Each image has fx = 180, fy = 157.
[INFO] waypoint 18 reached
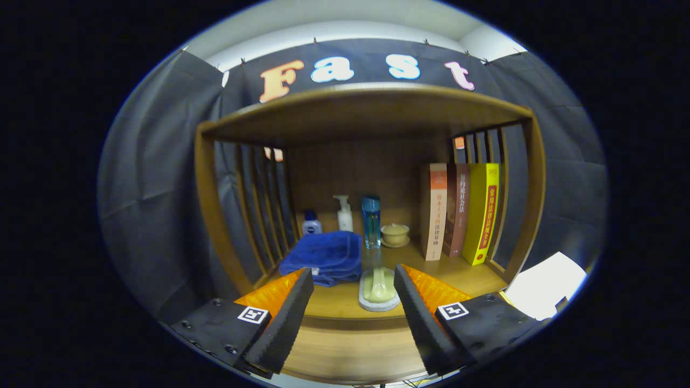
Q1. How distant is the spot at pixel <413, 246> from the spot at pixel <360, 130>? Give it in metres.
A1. around 0.456 m

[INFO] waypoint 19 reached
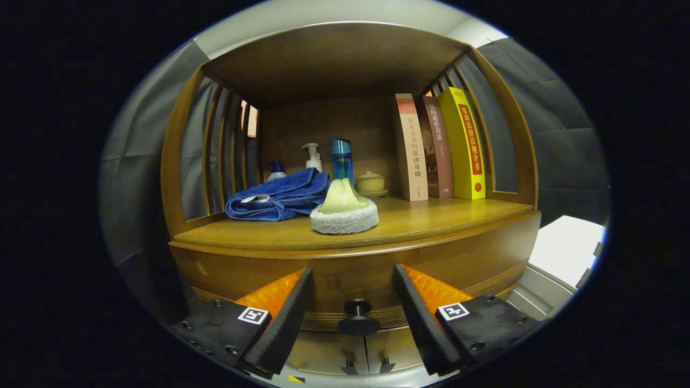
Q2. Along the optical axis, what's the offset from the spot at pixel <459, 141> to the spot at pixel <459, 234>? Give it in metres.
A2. around -0.154 m

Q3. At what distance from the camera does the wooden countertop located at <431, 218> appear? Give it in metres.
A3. around 0.223 m

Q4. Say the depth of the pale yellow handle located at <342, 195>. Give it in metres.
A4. around 0.225 m

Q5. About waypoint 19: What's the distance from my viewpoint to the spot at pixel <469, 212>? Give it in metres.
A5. around 0.220 m

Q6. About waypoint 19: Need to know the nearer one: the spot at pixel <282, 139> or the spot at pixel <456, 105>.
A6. the spot at pixel <456, 105>

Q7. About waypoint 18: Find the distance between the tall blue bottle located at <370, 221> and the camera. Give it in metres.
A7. around 0.567 m

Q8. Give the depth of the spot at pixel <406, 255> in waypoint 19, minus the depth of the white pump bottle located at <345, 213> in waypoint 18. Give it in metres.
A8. -0.444 m

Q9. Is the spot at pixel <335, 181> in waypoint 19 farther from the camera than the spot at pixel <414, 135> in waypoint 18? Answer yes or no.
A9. no

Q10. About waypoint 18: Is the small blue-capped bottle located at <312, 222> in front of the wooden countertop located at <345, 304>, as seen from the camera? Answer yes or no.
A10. no

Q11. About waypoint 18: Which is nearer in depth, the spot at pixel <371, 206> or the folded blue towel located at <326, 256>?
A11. the folded blue towel located at <326, 256>

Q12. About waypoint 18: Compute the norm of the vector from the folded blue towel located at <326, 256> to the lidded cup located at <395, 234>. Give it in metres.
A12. around 0.239 m

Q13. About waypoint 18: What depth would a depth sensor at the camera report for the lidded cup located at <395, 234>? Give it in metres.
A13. around 0.540 m

